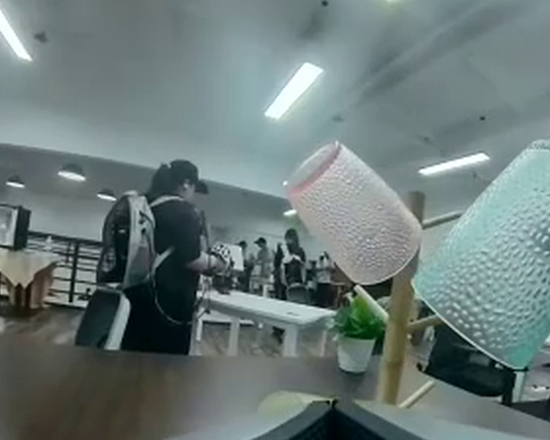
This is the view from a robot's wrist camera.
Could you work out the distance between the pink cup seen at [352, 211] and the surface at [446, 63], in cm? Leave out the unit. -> 386
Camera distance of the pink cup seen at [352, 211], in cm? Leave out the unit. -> 20
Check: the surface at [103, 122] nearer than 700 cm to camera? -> yes
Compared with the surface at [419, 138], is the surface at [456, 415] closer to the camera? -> yes
